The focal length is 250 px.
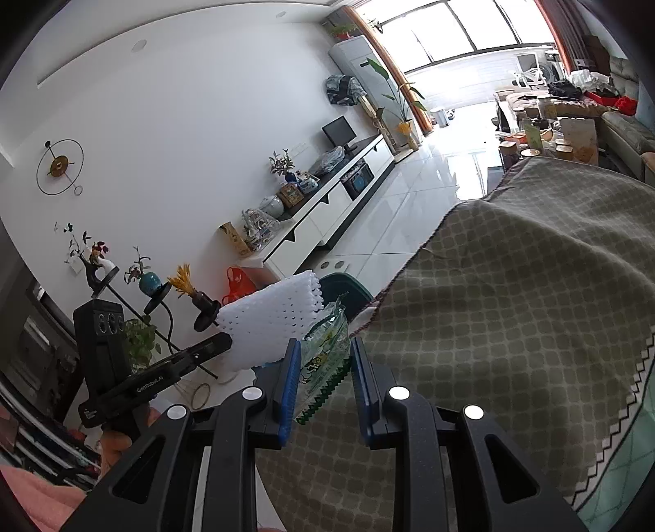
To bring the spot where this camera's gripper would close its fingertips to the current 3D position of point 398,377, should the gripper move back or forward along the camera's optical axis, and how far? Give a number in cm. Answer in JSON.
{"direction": "forward", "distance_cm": 2.1}

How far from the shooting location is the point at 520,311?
5.15 inches

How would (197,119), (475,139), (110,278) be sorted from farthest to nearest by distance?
(475,139) > (197,119) > (110,278)

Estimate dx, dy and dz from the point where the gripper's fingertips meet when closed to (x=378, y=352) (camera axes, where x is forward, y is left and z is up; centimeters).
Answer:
(4.6, -3.9, -1.5)

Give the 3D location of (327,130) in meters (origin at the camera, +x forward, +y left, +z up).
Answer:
(2.187, -0.043, 1.510)

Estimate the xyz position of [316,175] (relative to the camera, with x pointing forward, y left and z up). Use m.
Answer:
(2.090, 0.063, 0.938)

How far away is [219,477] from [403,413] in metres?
0.056

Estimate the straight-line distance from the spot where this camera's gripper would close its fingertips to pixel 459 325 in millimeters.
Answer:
95

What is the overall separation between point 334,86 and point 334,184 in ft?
4.907

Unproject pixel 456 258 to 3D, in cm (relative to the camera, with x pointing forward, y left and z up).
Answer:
(19.0, -11.2, 2.0)

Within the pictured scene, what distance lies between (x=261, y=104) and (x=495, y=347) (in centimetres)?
239.0

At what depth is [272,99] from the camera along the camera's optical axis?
1.840 meters

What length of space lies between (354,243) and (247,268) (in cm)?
76.5

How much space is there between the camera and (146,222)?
1.314 m

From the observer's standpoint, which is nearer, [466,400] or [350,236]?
[466,400]

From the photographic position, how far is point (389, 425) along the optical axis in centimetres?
6.6

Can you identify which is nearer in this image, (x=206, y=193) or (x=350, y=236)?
(x=206, y=193)

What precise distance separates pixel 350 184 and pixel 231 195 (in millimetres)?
958

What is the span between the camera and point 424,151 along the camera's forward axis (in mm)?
2435

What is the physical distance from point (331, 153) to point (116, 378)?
2367 millimetres

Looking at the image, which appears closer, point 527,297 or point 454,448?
point 454,448

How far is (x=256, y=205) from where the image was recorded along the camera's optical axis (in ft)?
6.003

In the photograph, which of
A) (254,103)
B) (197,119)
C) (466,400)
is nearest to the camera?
(466,400)

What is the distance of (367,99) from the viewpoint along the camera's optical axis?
2385 mm

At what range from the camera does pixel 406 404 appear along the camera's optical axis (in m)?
0.069

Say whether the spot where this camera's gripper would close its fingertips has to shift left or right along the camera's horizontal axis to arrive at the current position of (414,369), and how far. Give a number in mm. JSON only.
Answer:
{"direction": "right", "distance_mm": 58}

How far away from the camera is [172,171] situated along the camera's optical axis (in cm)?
139.2
